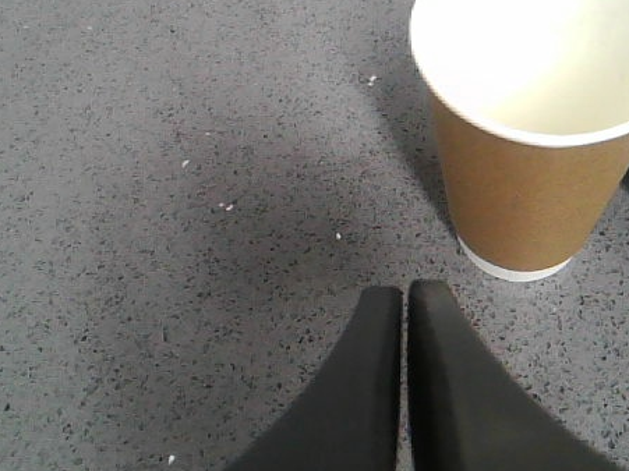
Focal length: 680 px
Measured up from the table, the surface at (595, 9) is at 109 mm.
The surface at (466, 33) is 106 mm above the table.
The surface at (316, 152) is 0 mm above the table.
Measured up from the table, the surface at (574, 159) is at 118 mm.
